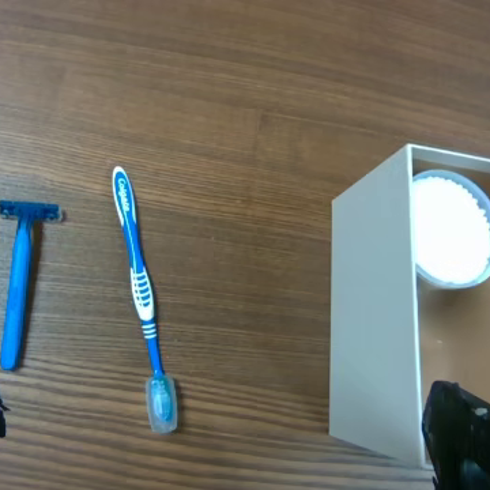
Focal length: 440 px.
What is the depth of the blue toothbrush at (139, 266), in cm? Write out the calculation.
Physical size ≈ 18.1 cm
Endpoints: (125, 173), (166, 431)
Size in the image = √((166 − 125)² + (431 − 173)²) = 261 px
Depth = focal length × physical size / size in the image = 440 × 18.1 / 261 = 30.5 cm
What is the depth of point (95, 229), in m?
0.32
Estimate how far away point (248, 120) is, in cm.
37.1
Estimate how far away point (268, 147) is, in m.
0.37
